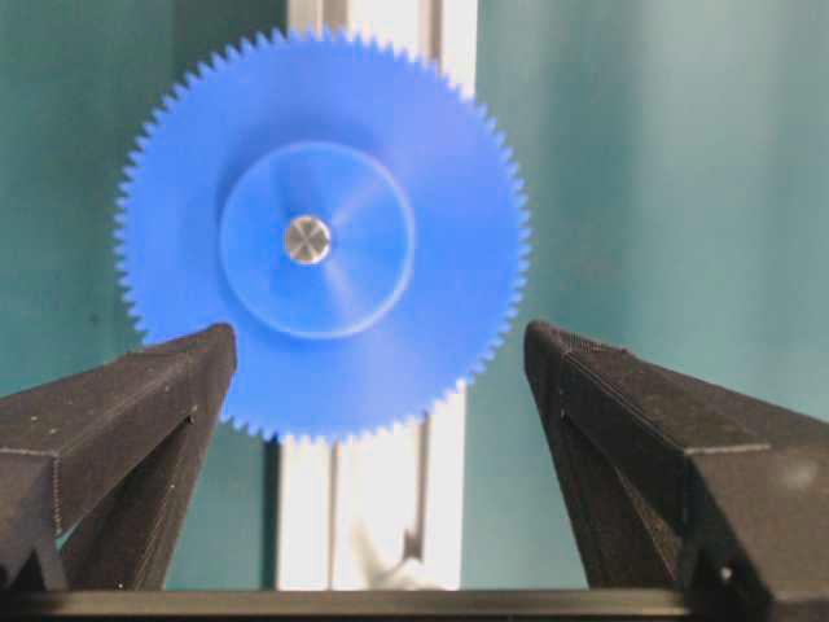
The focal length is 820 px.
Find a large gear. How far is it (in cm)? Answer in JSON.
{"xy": [321, 240], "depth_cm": 21.1}
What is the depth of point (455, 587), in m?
0.266
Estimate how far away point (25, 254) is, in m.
0.291
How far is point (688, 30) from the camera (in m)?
0.283
